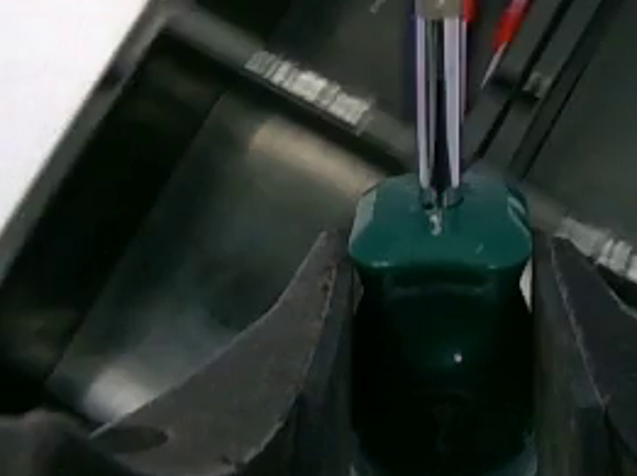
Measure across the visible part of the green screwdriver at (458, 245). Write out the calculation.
Real size ≈ 2.4 cm
Opposite edges: (350, 248), (530, 244)
Size in pixels = √((530 − 350)² + (248 − 244)²) = 180 px
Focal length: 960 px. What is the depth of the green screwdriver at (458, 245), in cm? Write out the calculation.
Distance from the camera = focal length × real size ÷ size in pixels = 960 × 2.4 ÷ 180 = 12.8 cm
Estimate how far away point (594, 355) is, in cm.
9.4
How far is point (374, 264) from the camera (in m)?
0.13
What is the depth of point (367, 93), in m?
0.39
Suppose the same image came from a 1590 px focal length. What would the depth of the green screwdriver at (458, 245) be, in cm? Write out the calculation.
Distance from the camera = focal length × real size ÷ size in pixels = 1590 × 2.4 ÷ 180 = 21.2 cm
